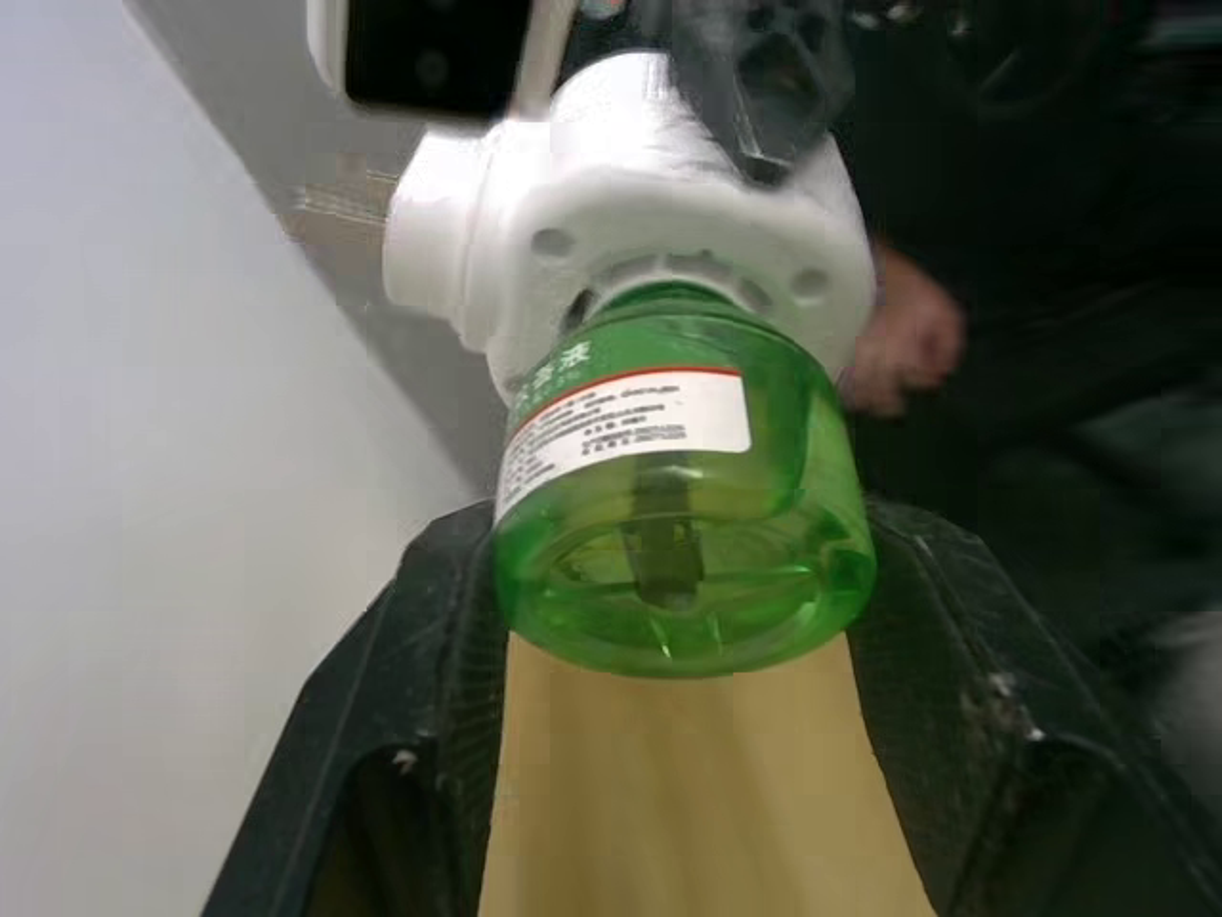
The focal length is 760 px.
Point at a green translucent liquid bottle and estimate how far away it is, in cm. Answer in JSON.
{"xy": [684, 535], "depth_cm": 7.3}
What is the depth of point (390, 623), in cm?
6.8
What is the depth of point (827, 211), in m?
0.09
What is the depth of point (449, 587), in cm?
7.2
